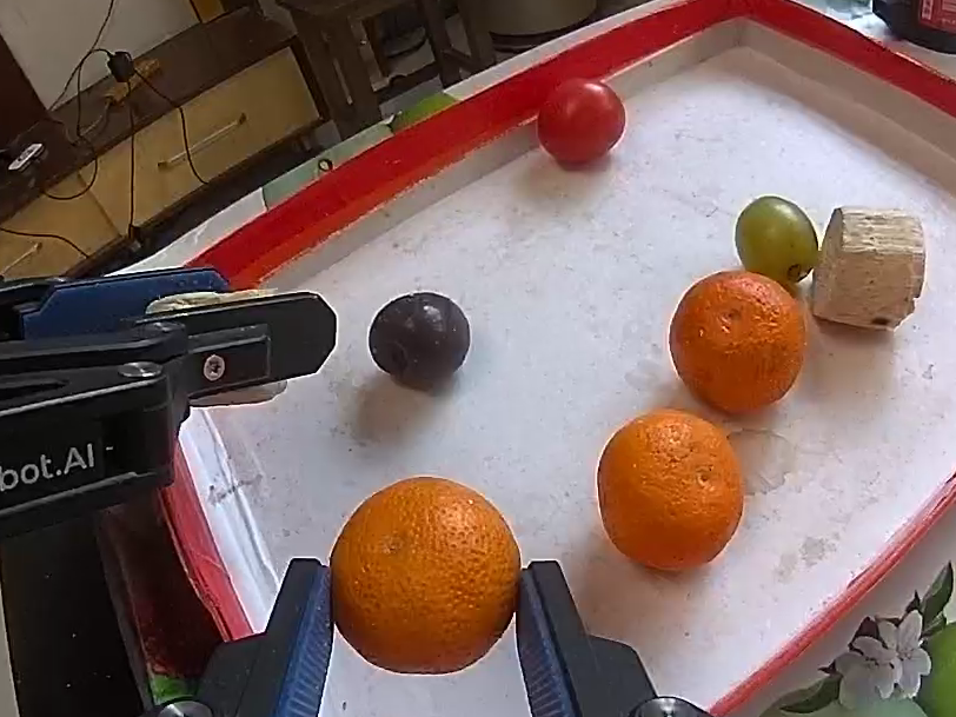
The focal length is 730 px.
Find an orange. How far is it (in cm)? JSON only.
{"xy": [423, 569], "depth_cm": 11.2}
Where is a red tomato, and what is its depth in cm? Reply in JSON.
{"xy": [579, 123], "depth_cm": 24.3}
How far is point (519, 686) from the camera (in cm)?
15.0
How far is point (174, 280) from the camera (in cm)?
18.1
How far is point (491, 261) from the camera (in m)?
0.24
